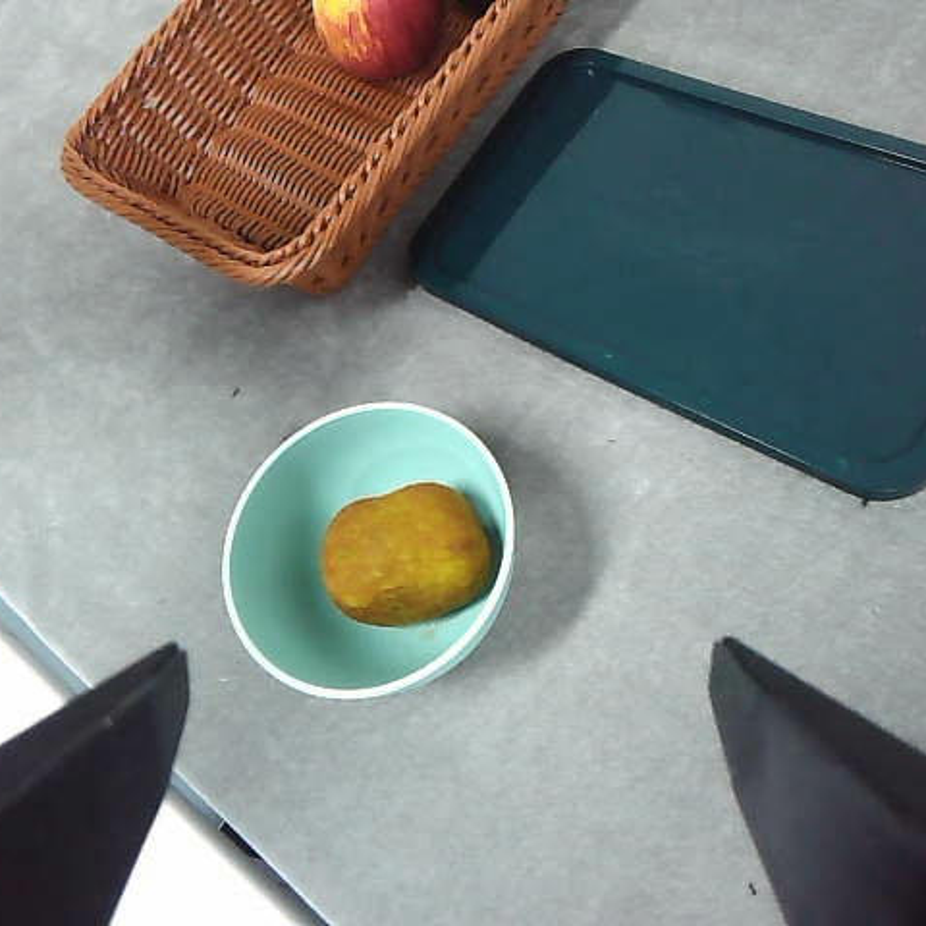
> Width across the golden oval fruit, please.
[A] 4.5cm [B] 6.8cm
[B] 6.8cm
> Check which of the wicker basket and the bowl is farther from the camera.
[A] the bowl [B] the wicker basket
[B] the wicker basket
> distance the dark teal tray at (741, 261) and the bowl at (263, 612)
[A] 26.4cm [B] 8.1cm [C] 4.5cm [D] 14.6cm
[A] 26.4cm
> distance from camera to the golden oval fruit?
[A] 14.9cm [B] 22.5cm [C] 34.1cm [D] 51.5cm
[C] 34.1cm
> which one closer to camera, the dark teal tray or the table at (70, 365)?
[A] the table [B] the dark teal tray
[B] the dark teal tray
